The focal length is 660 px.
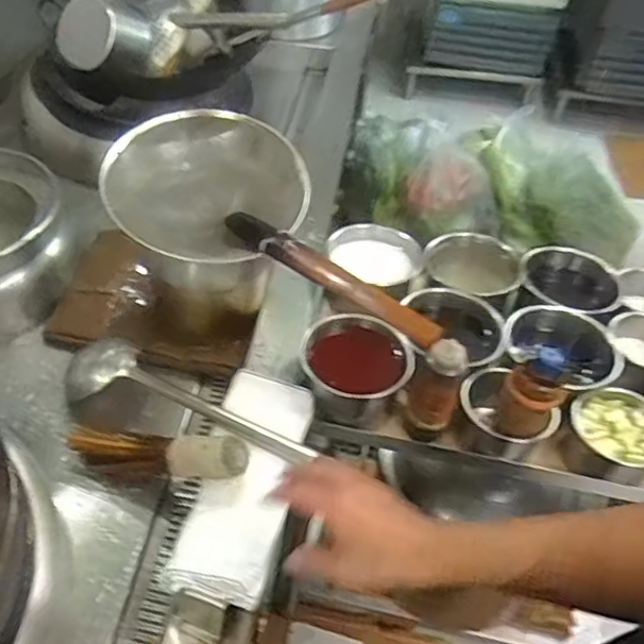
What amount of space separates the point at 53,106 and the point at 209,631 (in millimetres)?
1118

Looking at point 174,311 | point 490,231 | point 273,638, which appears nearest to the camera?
point 174,311

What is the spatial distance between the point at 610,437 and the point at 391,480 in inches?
16.01

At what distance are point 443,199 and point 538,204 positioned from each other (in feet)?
1.333

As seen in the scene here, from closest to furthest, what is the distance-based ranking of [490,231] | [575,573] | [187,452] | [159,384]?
[575,573]
[187,452]
[159,384]
[490,231]

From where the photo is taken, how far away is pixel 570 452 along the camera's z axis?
1.050m

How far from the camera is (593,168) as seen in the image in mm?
2602

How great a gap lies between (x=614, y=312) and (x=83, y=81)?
111.8 centimetres

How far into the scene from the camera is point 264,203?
3.349ft

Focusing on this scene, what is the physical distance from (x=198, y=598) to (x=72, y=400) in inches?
15.73

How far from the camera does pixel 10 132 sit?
1393mm

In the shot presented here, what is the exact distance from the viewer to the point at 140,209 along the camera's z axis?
3.013 feet

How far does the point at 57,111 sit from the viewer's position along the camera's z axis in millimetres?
1351

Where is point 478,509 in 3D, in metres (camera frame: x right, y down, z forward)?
(0.280, 0.340, 1.270)

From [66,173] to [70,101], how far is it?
0.510ft

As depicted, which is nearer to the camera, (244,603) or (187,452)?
(244,603)

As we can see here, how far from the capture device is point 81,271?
1.122 metres

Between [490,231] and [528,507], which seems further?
[490,231]

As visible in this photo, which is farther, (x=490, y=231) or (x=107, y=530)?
(x=490, y=231)

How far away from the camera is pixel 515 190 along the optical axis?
240.0 cm

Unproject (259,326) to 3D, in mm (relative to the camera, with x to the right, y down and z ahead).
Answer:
(-101, 7, 1048)

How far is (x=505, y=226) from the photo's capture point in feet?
7.801

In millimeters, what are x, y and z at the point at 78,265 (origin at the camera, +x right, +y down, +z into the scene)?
(-433, -101, 1129)
